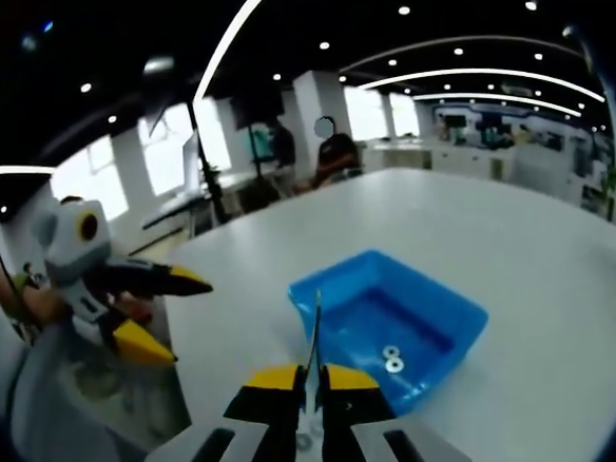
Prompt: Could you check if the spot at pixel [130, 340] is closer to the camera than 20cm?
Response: Yep.

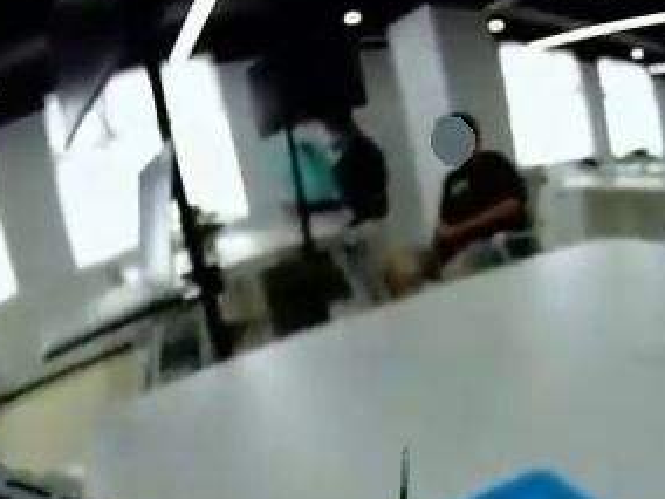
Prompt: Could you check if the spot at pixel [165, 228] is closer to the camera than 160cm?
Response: Yep.

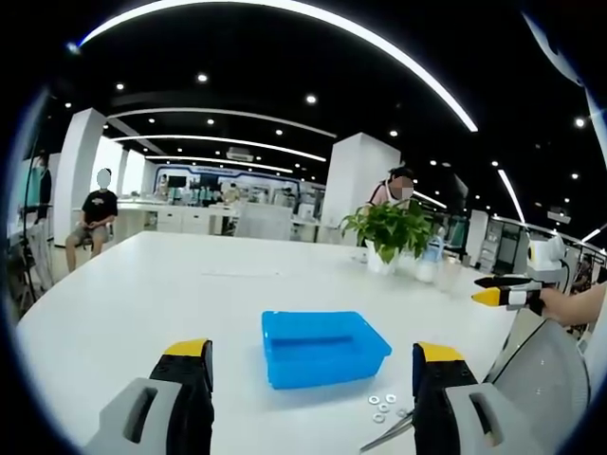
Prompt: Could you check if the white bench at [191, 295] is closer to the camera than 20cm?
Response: Nope.

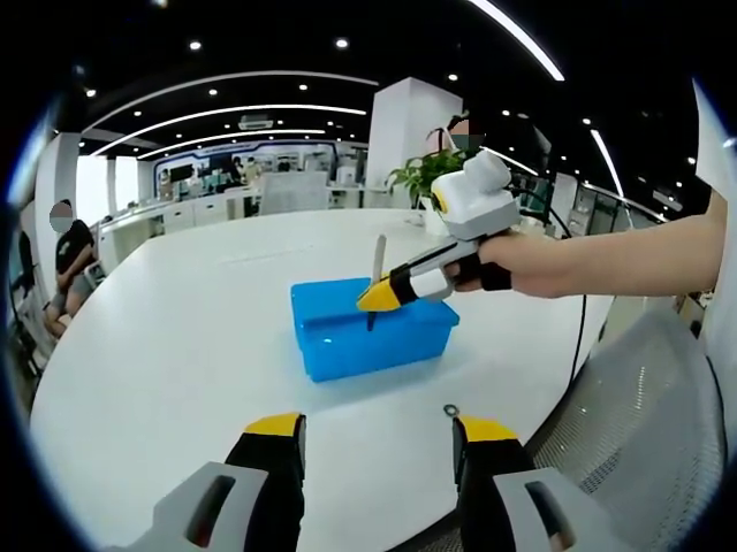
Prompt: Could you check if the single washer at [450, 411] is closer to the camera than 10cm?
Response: Nope.

